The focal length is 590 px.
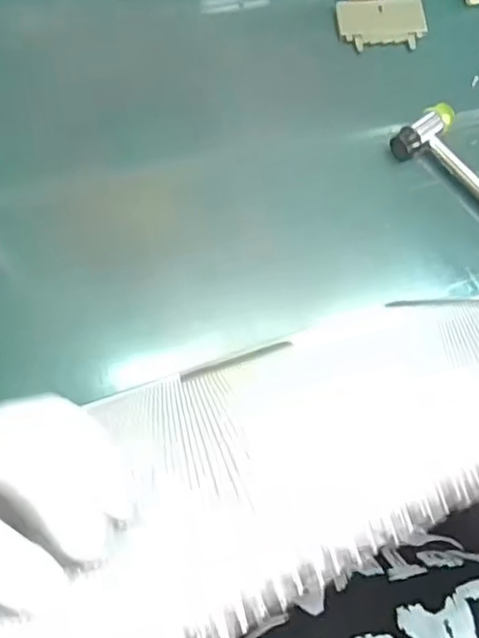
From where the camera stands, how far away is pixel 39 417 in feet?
0.754

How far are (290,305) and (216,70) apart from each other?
1.042ft

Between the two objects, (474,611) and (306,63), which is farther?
(306,63)

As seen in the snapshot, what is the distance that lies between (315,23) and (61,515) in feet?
2.182

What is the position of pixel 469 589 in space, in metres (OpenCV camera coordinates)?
(0.106, 0.124, 0.280)

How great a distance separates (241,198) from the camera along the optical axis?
2.571 ft

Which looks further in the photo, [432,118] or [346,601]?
[432,118]

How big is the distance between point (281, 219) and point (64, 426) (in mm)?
596

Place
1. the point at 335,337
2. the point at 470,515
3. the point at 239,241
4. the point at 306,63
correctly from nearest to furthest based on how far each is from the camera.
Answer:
1. the point at 335,337
2. the point at 470,515
3. the point at 306,63
4. the point at 239,241

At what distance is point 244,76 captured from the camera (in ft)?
2.406

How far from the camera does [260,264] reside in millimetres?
802

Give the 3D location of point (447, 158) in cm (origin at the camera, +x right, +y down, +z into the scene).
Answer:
(18.6, -14.4, 52.3)

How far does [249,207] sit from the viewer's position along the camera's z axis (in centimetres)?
78.6

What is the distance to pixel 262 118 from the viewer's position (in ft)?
2.469

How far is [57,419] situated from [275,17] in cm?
62.9

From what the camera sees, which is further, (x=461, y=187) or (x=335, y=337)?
(x=461, y=187)

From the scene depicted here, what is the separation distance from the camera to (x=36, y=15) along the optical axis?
2.155ft

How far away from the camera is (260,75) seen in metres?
0.732

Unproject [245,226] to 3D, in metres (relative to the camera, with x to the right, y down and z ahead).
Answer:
(0.008, -0.124, 0.791)

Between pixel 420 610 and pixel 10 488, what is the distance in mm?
198

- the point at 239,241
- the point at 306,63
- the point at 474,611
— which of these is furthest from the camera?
the point at 239,241

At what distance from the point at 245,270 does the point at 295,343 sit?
383 millimetres

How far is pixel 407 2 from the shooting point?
1.857 ft
